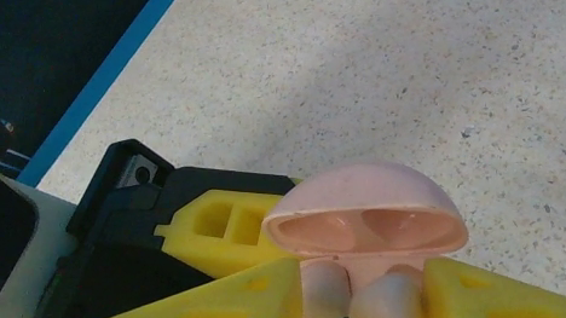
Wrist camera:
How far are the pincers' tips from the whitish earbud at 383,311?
0.3 in
